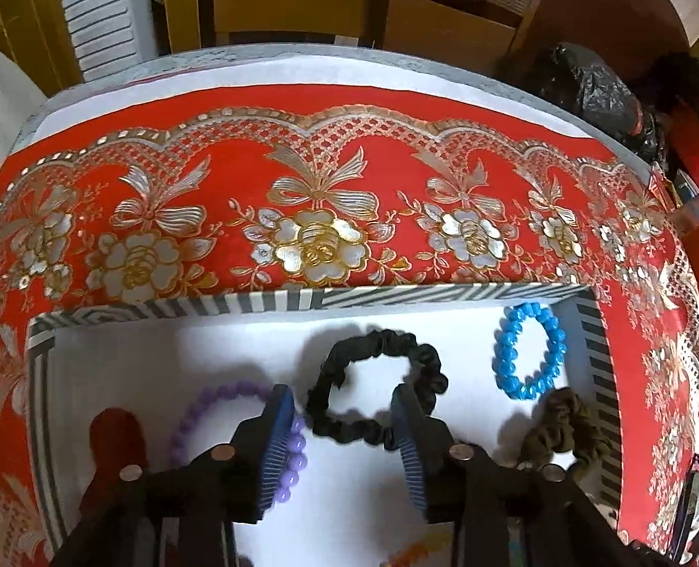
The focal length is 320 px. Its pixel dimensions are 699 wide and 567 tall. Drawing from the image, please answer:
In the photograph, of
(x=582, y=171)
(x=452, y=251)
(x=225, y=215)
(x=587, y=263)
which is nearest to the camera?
(x=225, y=215)

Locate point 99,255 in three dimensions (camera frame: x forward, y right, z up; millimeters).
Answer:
(148, -152, 21)

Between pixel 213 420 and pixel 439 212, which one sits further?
pixel 439 212

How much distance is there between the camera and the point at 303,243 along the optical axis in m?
0.177

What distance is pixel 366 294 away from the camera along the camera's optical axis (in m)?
0.136

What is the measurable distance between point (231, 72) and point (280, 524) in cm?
34.5

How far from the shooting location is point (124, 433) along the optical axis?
0.091 m

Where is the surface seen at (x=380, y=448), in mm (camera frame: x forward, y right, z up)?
(139, 16, -81)

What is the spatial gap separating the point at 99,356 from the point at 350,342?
13.4 cm

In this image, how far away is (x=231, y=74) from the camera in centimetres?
23.3

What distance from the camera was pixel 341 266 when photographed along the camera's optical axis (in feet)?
0.578

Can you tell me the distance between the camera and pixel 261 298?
4.95 inches

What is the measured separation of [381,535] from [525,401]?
11.7cm

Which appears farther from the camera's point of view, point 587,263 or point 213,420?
point 587,263

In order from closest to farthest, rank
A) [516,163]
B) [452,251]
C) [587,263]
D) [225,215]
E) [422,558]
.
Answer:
[422,558]
[225,215]
[452,251]
[587,263]
[516,163]

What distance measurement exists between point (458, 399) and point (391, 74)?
11.96 inches

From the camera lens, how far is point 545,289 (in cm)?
16.2

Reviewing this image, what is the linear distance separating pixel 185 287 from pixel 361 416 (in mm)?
114

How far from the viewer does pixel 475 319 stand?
0.175 metres

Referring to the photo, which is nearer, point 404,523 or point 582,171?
point 404,523

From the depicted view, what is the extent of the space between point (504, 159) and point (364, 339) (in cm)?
22.7

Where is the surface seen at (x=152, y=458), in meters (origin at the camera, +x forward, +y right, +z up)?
(0.113, -0.096, -0.082)

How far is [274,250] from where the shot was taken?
0.563 ft
